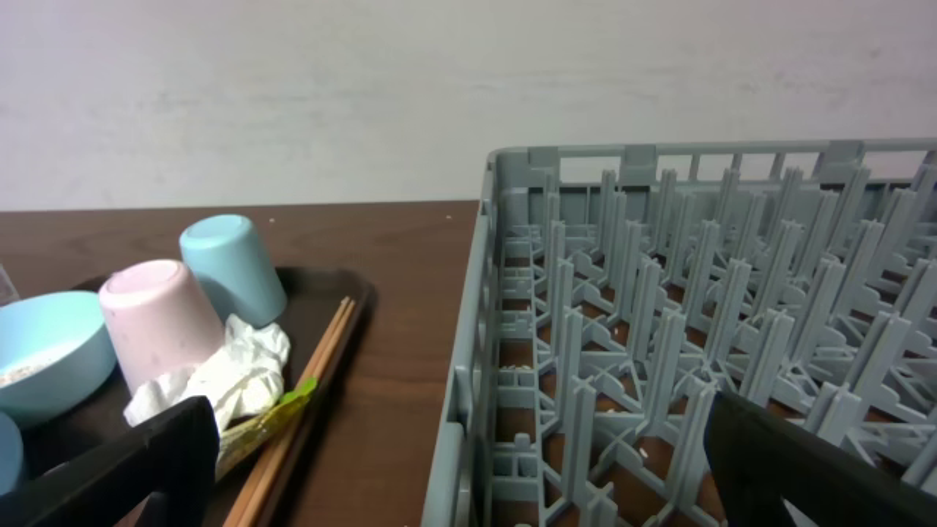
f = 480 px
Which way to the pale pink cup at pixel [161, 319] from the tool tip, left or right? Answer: left
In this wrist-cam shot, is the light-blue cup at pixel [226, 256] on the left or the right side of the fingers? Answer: left
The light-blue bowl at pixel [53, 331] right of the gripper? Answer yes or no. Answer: No
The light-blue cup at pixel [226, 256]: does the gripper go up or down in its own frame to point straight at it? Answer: down
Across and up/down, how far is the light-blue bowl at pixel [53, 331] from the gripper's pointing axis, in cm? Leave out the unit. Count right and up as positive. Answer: -33.4, -13.8
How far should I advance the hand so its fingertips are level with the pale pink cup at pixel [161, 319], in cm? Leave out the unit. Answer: 19.0
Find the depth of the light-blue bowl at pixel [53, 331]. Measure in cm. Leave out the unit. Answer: 38.1
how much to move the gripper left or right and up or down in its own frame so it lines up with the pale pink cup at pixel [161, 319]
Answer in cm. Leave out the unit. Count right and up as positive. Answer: -19.8, -9.1
